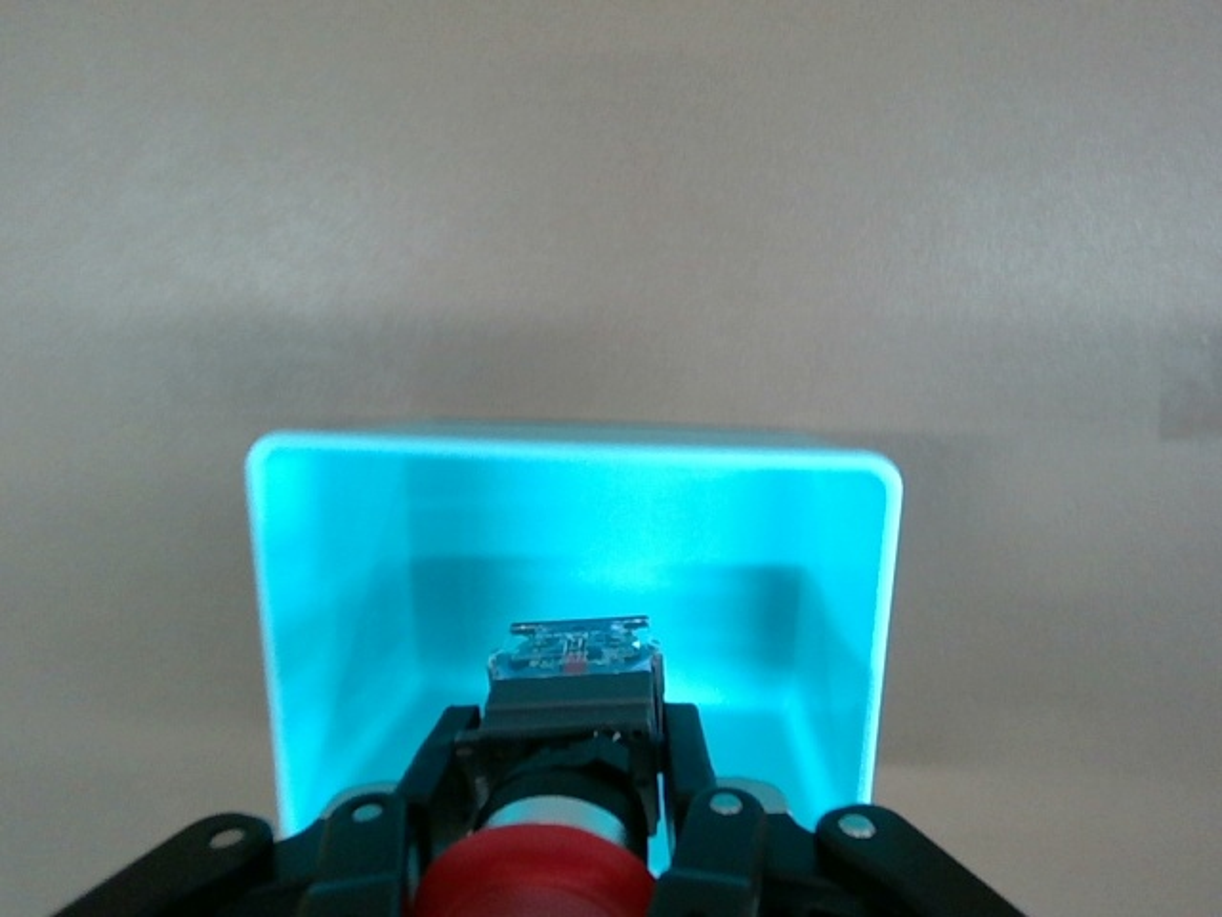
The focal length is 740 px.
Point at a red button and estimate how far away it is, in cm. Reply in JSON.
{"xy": [526, 879], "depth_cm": 9.8}
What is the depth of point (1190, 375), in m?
0.207
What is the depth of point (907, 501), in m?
0.221
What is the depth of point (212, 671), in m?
0.258
